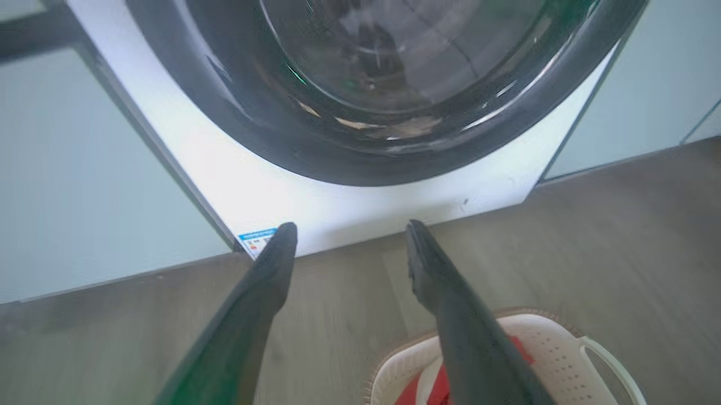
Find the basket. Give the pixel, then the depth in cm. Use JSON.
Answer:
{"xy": [560, 349], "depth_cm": 35.6}

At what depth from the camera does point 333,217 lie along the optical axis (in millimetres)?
490

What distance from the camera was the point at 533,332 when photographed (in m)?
0.368

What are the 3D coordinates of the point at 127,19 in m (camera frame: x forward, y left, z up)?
(0.220, 0.193, 0.147)

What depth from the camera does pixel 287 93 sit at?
11.40 inches

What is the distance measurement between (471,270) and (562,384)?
8.93 inches

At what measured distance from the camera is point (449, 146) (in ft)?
1.216

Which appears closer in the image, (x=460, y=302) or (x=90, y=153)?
(x=460, y=302)

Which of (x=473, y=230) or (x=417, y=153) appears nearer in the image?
(x=417, y=153)

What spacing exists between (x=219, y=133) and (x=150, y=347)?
0.469 metres

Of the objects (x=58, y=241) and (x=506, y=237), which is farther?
(x=506, y=237)

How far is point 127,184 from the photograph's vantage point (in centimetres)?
35.4

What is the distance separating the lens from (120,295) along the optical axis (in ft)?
1.899

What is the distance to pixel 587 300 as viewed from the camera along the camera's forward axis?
0.503 metres

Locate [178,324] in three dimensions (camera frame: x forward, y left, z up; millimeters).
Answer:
(530, 353, -256)

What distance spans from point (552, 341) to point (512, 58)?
36.9 centimetres

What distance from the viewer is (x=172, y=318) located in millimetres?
538

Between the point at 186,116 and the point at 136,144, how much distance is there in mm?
80
